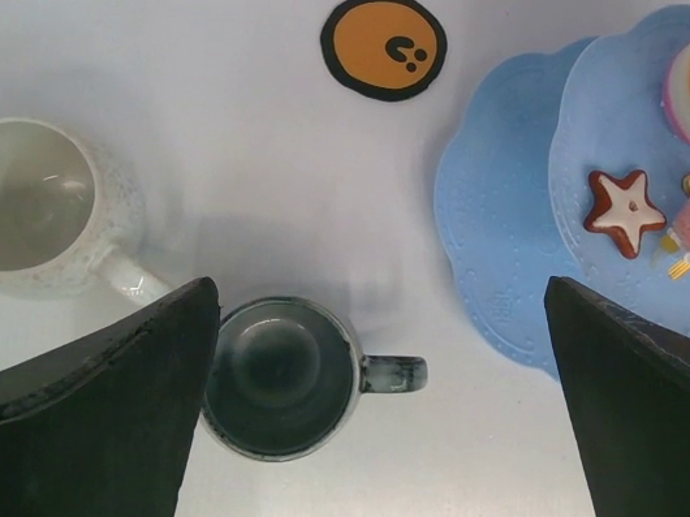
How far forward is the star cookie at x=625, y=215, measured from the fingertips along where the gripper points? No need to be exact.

Along the tool axis, the star cookie at x=625, y=215 sits beyond the tool tip by 11 centimetres.

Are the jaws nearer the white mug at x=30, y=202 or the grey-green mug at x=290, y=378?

Of the white mug at x=30, y=202 and the grey-green mug at x=290, y=378, the fingers are closer to the grey-green mug.

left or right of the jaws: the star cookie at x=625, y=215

For alignment with the star cookie at x=625, y=215, the direction of travel is right.

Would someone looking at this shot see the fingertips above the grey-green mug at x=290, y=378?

Yes.

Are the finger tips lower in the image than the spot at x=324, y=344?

No.

